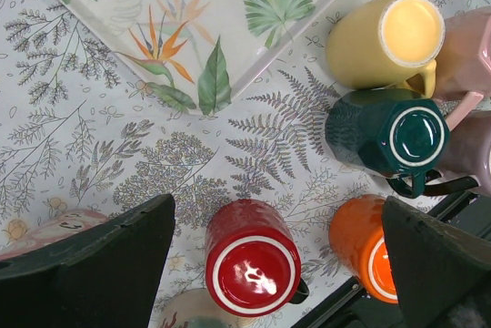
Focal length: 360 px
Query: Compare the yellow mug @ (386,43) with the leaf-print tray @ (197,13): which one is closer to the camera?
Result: the yellow mug
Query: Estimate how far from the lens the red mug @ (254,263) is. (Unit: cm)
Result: 29.5 cm
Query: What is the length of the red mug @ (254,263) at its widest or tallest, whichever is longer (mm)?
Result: 109 mm
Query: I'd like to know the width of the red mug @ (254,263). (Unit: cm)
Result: 7.7 cm
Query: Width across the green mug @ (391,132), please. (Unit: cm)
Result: 7.3 cm
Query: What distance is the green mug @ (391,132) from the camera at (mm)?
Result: 271 mm
